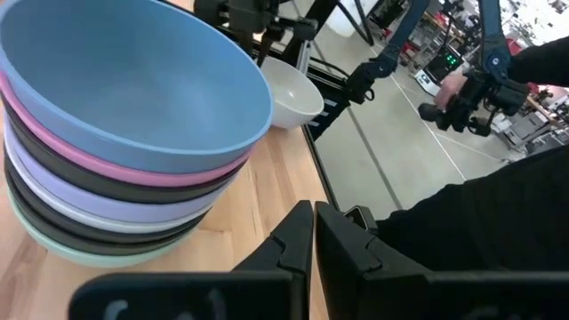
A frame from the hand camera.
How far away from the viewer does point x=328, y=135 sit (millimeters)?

2397mm.

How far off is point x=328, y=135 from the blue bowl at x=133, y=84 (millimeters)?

2211mm.

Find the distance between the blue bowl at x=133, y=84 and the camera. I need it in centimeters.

24.3cm.

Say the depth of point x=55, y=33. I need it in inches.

7.0in.

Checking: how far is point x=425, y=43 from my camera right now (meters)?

4.887m.

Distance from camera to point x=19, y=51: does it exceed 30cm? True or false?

False.

